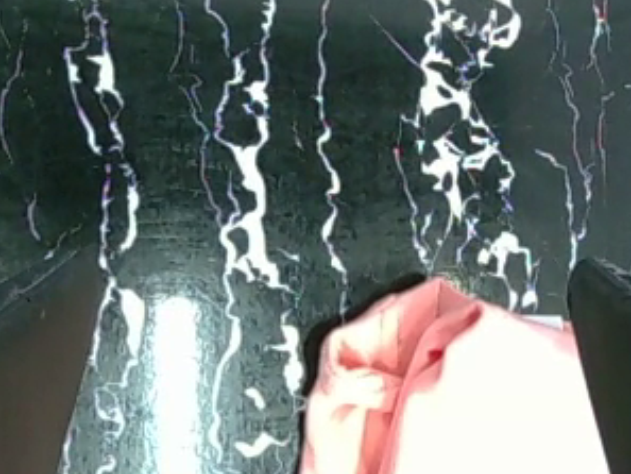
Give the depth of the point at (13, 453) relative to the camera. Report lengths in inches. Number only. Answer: 5
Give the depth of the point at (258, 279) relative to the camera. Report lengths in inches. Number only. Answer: 14
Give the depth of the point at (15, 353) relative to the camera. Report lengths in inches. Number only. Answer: 5
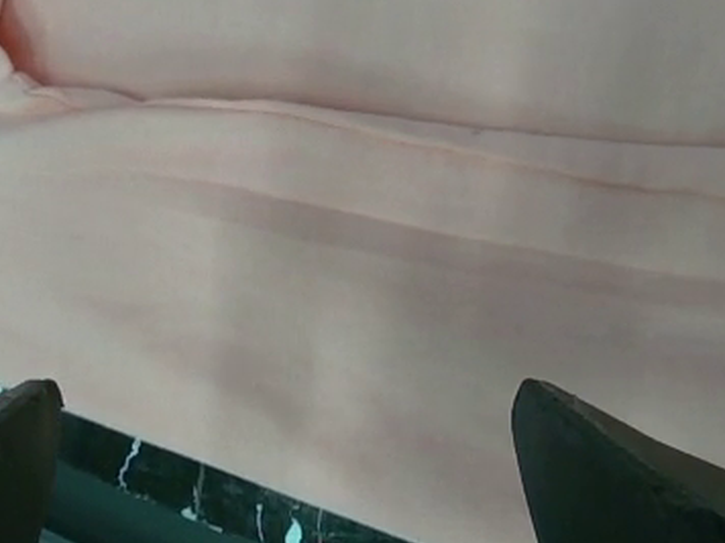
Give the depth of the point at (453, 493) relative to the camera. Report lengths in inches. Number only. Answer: 8
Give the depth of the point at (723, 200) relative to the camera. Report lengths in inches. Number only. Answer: 7
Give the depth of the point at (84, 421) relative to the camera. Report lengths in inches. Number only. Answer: 10
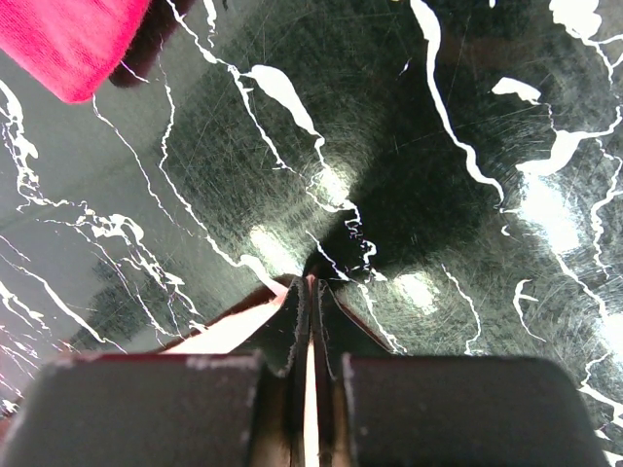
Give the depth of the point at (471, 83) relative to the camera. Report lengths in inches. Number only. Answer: 4
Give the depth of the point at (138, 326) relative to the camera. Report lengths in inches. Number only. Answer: 8
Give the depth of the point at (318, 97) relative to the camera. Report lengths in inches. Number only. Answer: 4
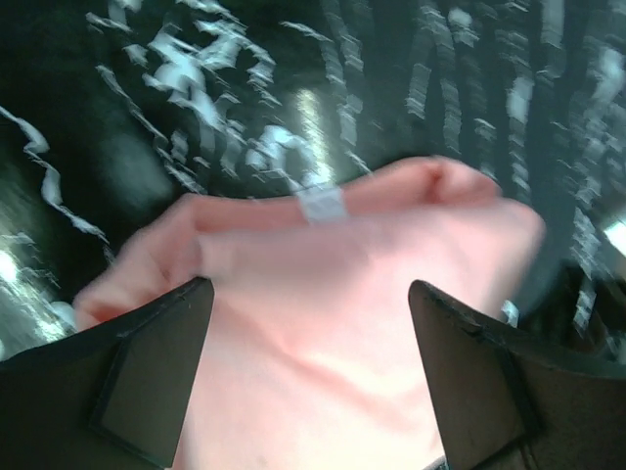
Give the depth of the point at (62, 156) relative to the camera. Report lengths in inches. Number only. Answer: 6
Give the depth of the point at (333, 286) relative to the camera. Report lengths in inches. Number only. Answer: 6
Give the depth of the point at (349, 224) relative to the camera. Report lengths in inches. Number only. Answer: 7
